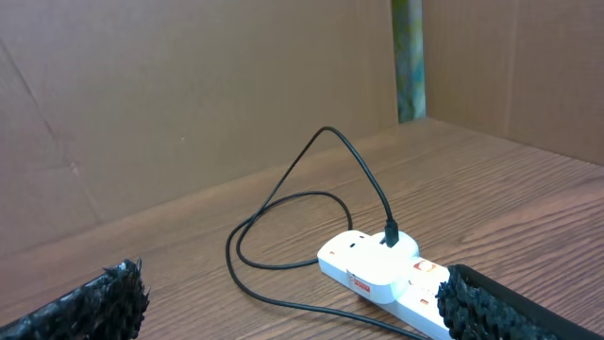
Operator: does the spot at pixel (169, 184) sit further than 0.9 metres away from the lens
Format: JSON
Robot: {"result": false}
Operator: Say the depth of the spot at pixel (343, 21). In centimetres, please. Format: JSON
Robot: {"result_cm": 60.3}
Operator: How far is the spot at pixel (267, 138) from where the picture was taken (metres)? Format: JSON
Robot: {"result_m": 0.632}
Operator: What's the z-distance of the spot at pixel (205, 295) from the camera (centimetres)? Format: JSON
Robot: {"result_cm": 35.8}
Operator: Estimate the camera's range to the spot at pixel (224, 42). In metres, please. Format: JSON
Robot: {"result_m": 0.547}
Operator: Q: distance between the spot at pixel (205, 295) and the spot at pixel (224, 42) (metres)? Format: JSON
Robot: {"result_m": 0.420}
